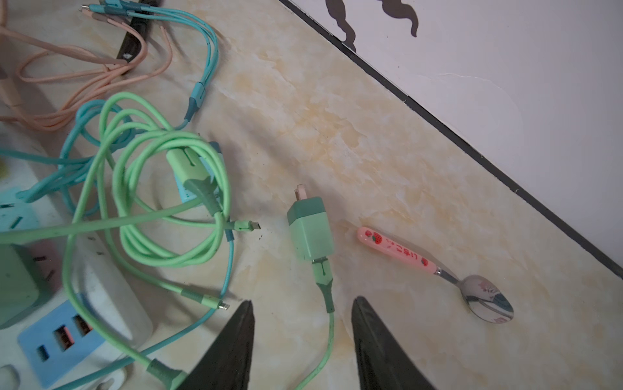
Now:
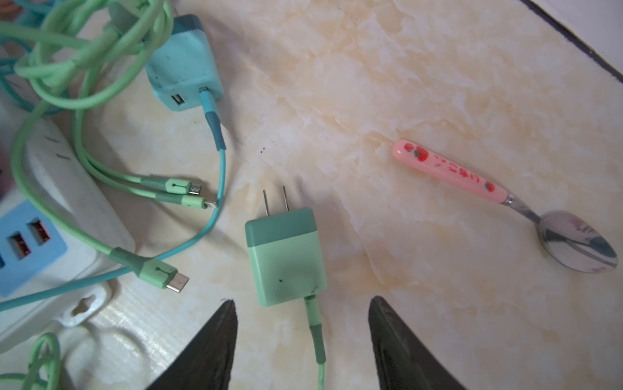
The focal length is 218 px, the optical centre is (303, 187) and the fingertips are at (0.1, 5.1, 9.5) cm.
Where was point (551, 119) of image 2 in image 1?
[461, 207]
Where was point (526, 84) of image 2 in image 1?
[443, 182]
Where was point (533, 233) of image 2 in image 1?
[459, 294]
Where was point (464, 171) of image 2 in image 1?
[407, 251]
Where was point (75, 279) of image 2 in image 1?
[117, 359]
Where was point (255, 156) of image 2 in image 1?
[255, 242]
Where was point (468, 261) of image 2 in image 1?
[416, 320]
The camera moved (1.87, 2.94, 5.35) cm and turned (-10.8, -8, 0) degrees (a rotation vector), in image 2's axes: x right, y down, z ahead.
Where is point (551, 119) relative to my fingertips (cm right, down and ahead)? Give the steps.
Same point in image 1: (461, 207)
Lens distortion: small, but non-square pixels can throw off triangulation
Depth ≈ 18.8 cm
Right of the camera ≈ 21.4 cm
Down from the camera ≈ -5.5 cm
From the fingertips = (right, down, depth) - fingertips = (21.4, -5.5, 18.8) - (0.1, 5.1, 9.5) = (21.3, -10.6, 9.3) cm
Would the fingertips close on that exact spot? no
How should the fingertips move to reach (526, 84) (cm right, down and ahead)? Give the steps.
Same point in image 1: (443, 182)
Lens distortion: small, but non-square pixels can throw off triangulation
Depth ≈ 19.1 cm
Right of the camera ≈ 19.6 cm
Down from the camera ≈ -8.4 cm
From the fingertips = (right, down, depth) - fingertips = (19.6, -8.4, 19.1) - (0.1, 5.1, 9.5) = (19.5, -13.5, 9.6) cm
Would the fingertips close on that exact spot? no
